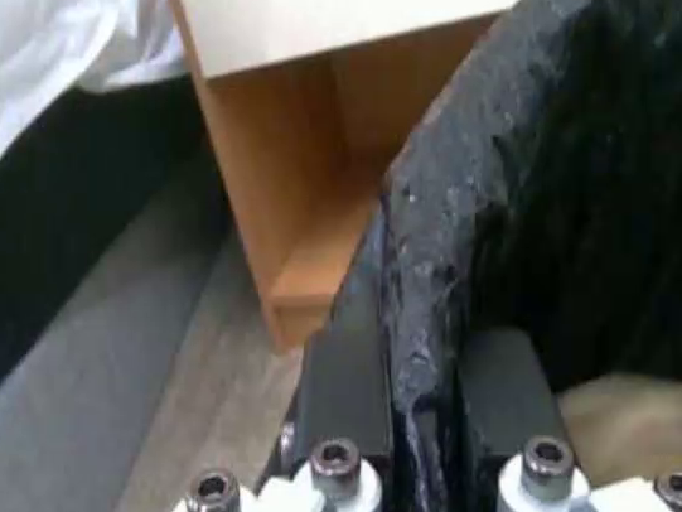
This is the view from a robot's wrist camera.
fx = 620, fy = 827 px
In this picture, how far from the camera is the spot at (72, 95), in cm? Maybe 61.2 centimeters.
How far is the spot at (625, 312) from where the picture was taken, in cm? The depth is 20.3 centimeters.
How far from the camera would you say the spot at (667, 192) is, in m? 0.191 meters, roughly.
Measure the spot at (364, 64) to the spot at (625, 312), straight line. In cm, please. Straight line: 75.4 centimeters.
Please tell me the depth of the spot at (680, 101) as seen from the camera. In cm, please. Roughly 17.8 centimeters from the viewpoint.
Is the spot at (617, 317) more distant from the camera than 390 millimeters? no
